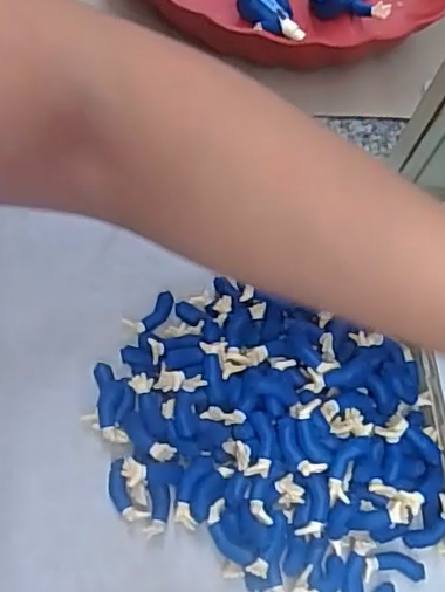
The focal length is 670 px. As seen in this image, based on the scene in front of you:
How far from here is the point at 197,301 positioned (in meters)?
0.35

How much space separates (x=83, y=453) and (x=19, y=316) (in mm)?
77

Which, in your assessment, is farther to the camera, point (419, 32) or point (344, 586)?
point (419, 32)

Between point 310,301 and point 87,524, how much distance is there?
0.477 feet

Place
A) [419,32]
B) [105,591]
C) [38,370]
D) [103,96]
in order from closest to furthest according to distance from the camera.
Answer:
1. [103,96]
2. [105,591]
3. [38,370]
4. [419,32]

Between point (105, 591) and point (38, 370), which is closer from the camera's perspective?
point (105, 591)

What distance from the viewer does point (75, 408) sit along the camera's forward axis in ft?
1.06

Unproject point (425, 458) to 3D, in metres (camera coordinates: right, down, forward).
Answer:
(0.094, 0.075, 0.314)

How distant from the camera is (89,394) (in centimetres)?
32.6

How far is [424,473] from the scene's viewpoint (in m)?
0.31

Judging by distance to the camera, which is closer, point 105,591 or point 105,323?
point 105,591

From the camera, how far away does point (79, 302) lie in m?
0.35

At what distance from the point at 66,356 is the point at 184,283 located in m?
0.07

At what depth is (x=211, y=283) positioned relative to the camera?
0.35 meters

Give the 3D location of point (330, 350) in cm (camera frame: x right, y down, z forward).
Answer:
(5.1, 2.6, 32.0)

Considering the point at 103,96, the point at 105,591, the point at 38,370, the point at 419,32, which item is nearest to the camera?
the point at 103,96

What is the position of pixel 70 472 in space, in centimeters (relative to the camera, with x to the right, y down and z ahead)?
(-7.1, 8.2, 31.2)

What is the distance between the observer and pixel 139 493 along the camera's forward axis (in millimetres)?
304

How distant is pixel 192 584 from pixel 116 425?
0.255 feet

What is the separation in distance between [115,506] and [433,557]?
0.15 metres

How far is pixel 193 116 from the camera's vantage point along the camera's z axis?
223 mm

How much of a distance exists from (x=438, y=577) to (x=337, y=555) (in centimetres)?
4.9

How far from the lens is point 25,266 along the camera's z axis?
1.157 ft
